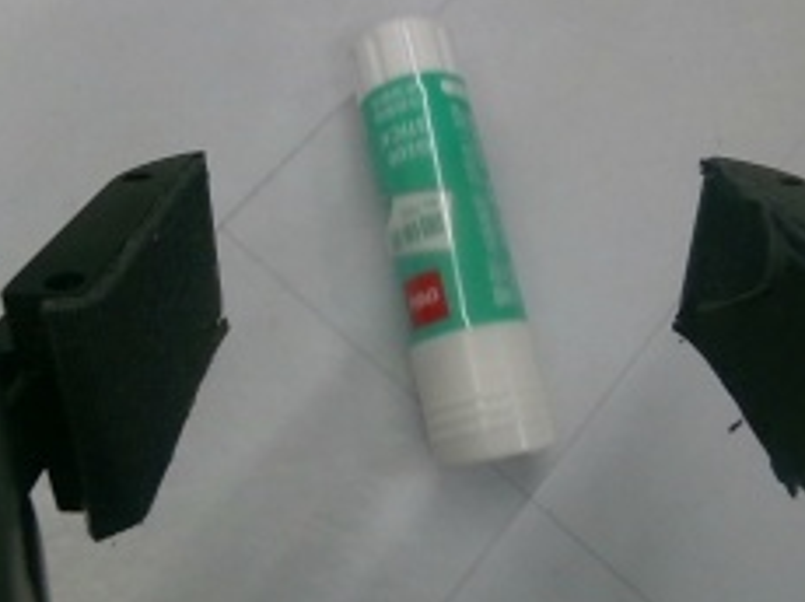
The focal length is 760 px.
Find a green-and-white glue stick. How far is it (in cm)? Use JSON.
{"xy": [446, 267], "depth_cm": 15.3}
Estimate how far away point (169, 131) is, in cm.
18.1
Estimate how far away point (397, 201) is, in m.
0.161
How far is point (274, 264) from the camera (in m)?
0.174
